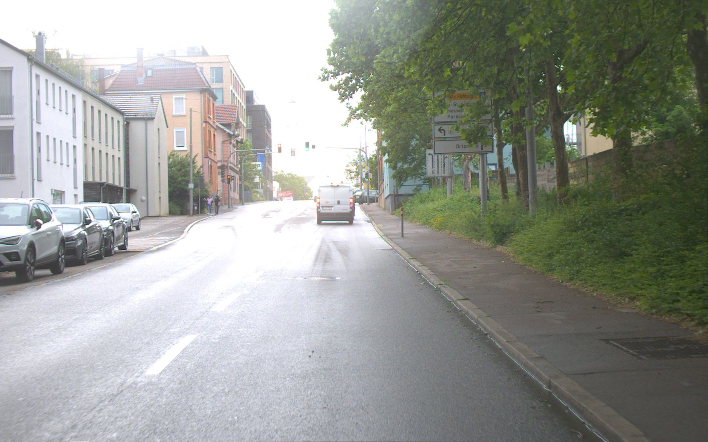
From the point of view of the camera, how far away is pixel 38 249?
23.1m

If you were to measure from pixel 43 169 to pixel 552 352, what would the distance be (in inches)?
1944

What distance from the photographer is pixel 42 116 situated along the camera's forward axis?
58191 mm

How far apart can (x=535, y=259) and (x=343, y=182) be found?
45.2m

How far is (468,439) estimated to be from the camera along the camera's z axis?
7979mm

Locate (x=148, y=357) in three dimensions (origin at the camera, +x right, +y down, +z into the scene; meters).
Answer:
(-1.96, 1.35, 12.19)

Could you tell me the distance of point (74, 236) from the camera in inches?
1022

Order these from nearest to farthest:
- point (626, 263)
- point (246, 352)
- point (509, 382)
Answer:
point (509, 382) < point (246, 352) < point (626, 263)

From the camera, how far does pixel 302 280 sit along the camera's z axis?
22808 millimetres

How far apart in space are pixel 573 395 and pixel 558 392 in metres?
0.53

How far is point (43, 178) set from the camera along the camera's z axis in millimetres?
58117

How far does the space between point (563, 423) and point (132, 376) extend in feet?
12.6

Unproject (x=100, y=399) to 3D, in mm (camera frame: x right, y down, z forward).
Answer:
(-1899, 1374, 9571)

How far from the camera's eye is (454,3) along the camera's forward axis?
20840mm

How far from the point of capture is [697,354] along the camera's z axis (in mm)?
11151

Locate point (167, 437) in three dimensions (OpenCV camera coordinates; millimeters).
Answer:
(-1181, 1410, 8116)

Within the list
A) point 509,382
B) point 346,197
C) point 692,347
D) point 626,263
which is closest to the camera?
point 509,382

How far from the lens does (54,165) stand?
2381 inches

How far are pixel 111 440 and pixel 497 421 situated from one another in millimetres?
2623

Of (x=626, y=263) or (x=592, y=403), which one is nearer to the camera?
(x=592, y=403)

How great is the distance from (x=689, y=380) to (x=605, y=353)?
1.87 meters

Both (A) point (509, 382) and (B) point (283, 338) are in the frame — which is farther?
(B) point (283, 338)

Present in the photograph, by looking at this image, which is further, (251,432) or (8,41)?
(8,41)
